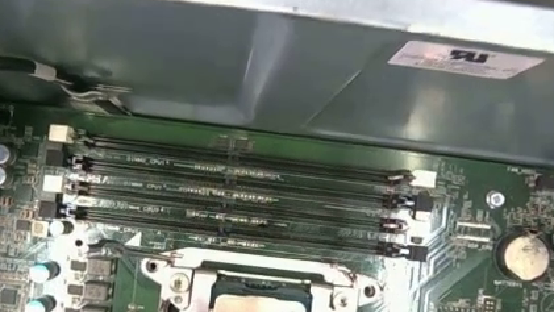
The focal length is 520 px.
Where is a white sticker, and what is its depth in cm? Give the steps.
Location: (466, 61)
Endpoints: (398, 51), (528, 69)
Apparent span = √((528 - 398)² + (69 - 51)²) = 131 px
True span ≈ 3.1 cm
Distance = focal length · true span / apparent span = 520 · 3.1 / 131 = 12.3 cm
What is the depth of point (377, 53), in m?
0.121
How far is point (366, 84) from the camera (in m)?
0.147
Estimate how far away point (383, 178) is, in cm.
22.6
